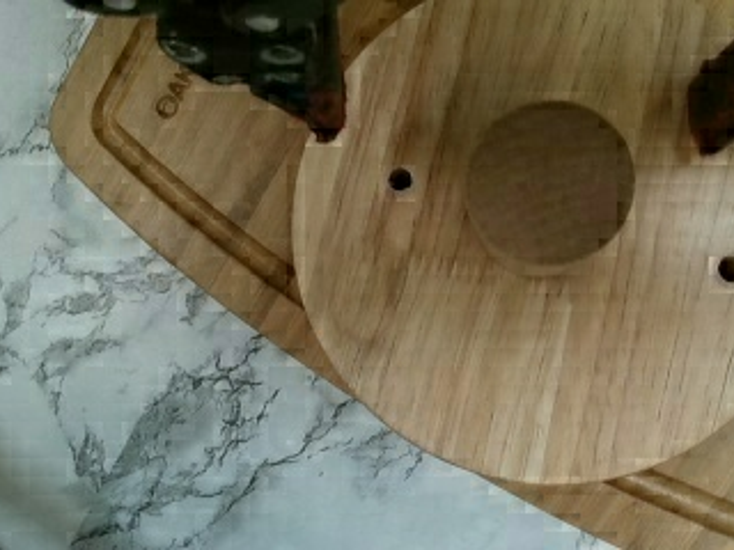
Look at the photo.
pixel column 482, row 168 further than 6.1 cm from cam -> Yes.
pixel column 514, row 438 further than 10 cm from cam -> Yes.
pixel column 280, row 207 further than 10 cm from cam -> Yes.
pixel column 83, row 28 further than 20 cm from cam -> Yes.
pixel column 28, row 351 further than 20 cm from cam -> Yes.
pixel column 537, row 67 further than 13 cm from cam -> Yes.
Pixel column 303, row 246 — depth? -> 20.5 cm.
